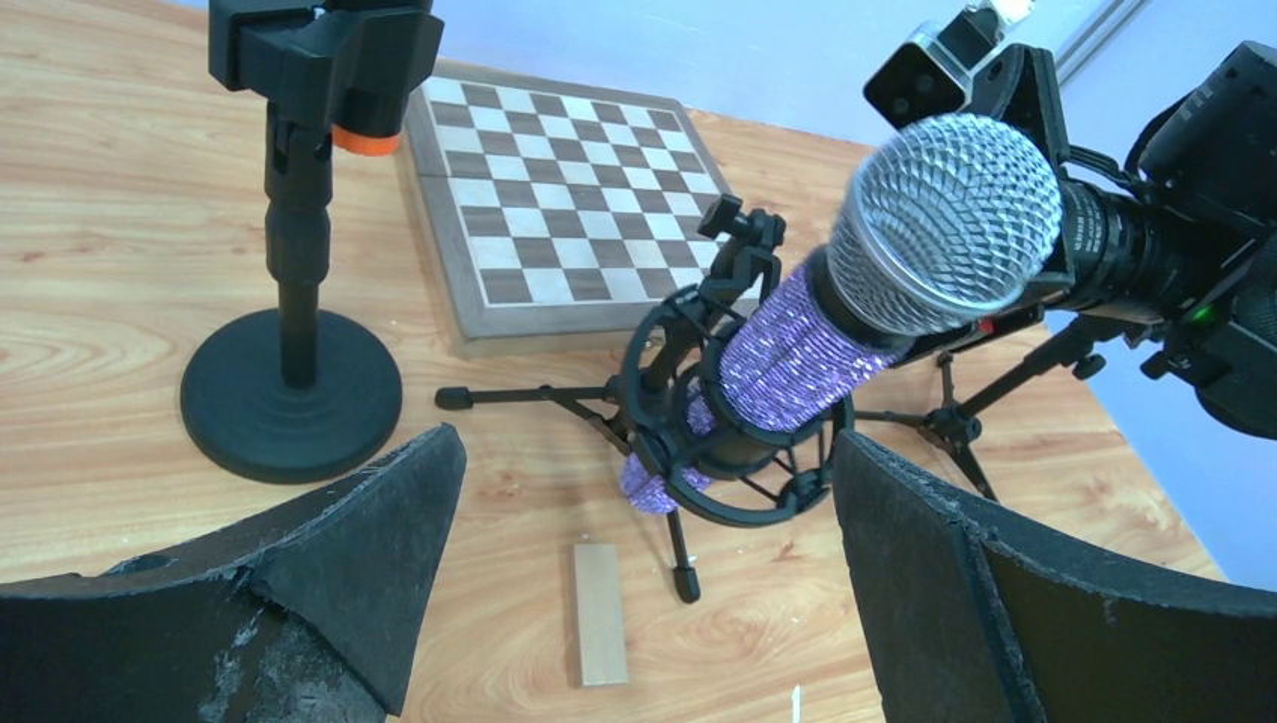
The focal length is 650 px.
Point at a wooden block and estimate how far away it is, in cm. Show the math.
Pixel: (600, 621)
Opposite edges: (594, 544), (605, 684)
Apparent size = sqrt((605 - 594)^2 + (684 - 544)^2) = 140 px
Actual size ≈ 7.4 cm
Depth = focal length * actual size / apparent size = 650 * 7.4 / 140 = 34.4 cm
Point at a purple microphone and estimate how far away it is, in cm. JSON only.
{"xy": [932, 255], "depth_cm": 20.7}
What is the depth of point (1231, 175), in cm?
25.7
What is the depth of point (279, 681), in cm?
7.7
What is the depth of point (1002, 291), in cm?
20.6
